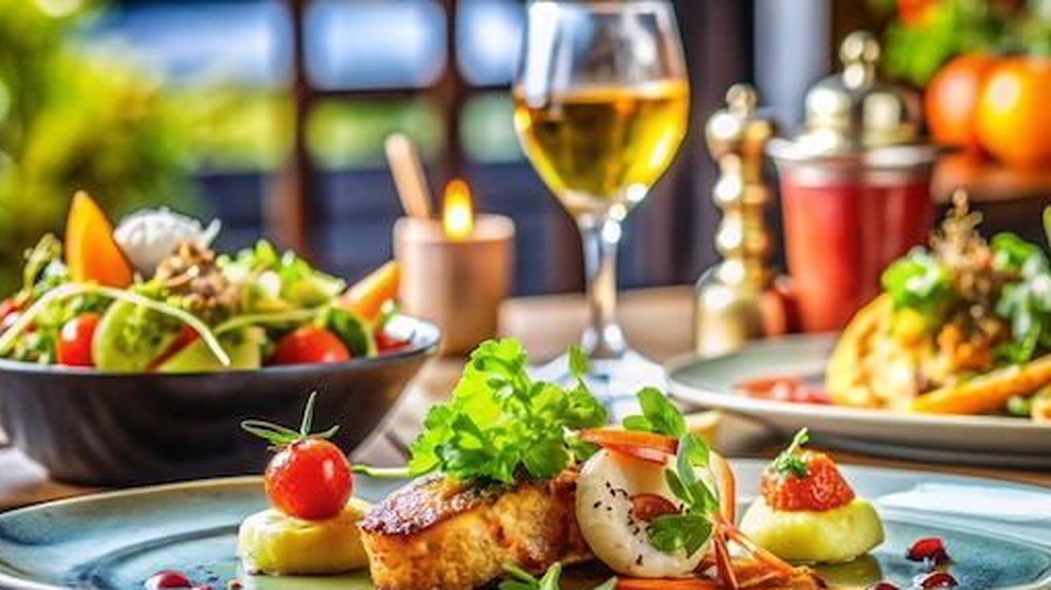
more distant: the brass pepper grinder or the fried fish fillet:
the brass pepper grinder
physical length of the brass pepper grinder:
4 inches
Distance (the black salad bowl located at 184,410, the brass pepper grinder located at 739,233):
13 inches
